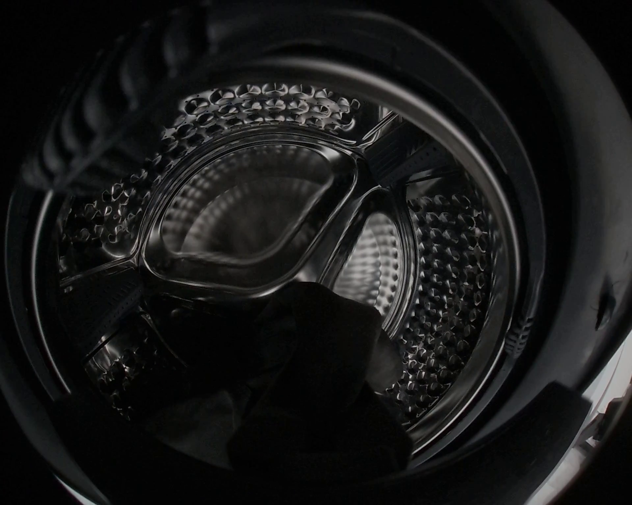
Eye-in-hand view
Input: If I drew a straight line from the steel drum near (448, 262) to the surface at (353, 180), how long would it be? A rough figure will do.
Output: 205 mm
